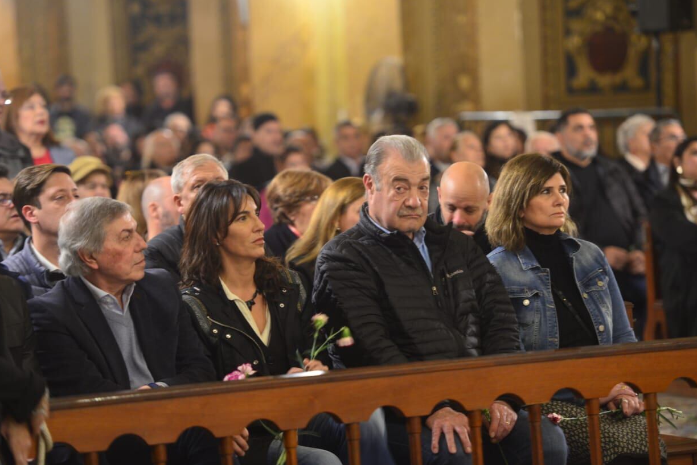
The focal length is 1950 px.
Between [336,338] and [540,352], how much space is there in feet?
3.29

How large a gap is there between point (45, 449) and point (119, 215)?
1.70 metres

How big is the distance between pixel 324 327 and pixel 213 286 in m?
0.42

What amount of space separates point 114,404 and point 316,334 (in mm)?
1161

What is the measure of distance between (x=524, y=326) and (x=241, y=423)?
2.01m

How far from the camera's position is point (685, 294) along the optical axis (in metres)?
11.3

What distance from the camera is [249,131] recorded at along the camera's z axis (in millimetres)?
17442

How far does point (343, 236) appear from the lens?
274 inches

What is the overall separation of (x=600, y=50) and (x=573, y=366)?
1397 cm

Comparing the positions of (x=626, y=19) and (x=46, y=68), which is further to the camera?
(x=46, y=68)

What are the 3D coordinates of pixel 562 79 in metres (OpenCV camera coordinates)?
(2.15, -1.54, 19.53)

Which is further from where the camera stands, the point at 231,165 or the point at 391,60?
the point at 391,60

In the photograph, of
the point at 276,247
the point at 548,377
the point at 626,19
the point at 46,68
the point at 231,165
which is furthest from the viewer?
the point at 46,68

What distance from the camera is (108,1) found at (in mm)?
25930

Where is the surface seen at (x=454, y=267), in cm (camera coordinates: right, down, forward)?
(37, 12, 688)

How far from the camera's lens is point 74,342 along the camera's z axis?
622 centimetres

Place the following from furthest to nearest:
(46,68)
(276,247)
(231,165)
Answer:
(46,68), (231,165), (276,247)

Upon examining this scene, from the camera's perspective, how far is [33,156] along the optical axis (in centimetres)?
1048

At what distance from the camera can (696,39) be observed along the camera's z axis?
17.6 m

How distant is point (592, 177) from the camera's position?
1253 centimetres

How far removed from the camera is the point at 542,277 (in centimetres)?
724

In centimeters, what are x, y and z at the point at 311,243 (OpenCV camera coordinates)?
(-16, 5, 841)

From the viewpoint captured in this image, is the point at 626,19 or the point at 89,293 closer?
the point at 89,293
